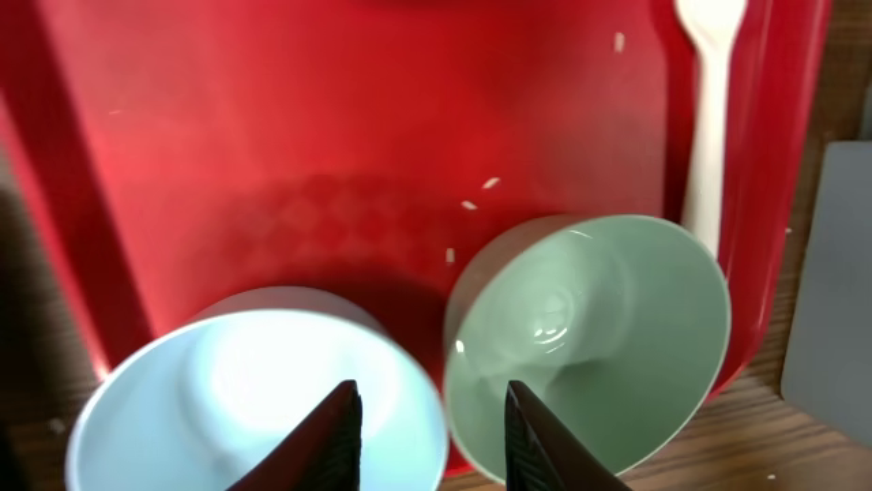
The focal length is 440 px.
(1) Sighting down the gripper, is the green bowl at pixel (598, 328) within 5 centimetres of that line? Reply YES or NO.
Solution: NO
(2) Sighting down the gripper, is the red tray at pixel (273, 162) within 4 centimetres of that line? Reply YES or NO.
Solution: NO
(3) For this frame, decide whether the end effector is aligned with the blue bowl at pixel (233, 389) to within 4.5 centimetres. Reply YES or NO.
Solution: NO
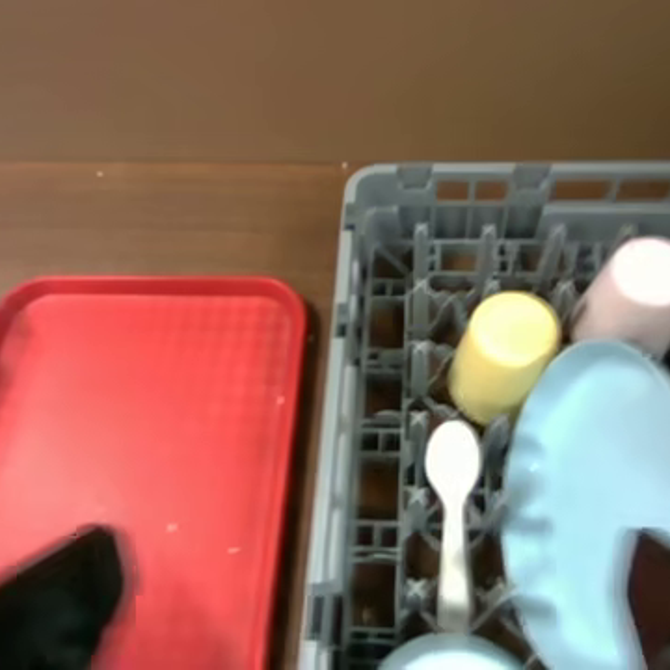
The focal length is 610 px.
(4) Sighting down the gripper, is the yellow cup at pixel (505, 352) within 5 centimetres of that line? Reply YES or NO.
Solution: NO
